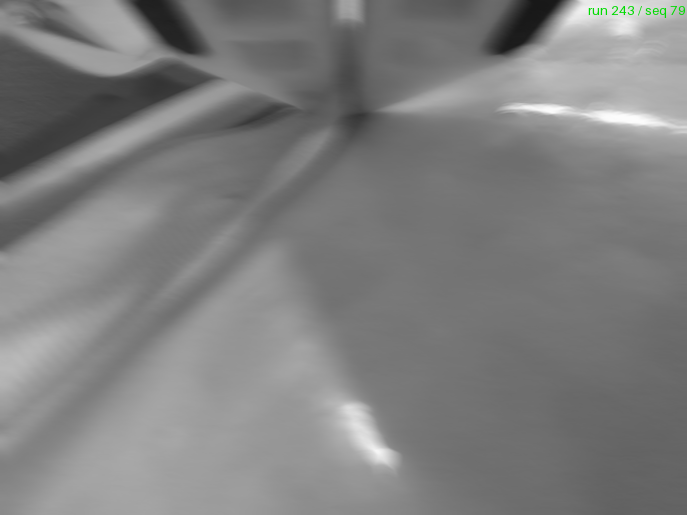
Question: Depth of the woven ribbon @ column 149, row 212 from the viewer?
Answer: 86 mm

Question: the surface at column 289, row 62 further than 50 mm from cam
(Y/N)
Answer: Y

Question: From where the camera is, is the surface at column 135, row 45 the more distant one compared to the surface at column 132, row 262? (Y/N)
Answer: Y

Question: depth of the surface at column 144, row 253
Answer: 82 mm

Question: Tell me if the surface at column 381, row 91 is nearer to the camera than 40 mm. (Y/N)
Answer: N

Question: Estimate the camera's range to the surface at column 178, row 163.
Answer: 91 mm

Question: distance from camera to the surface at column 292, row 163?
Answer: 86 mm

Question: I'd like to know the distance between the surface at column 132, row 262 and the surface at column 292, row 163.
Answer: 37 mm

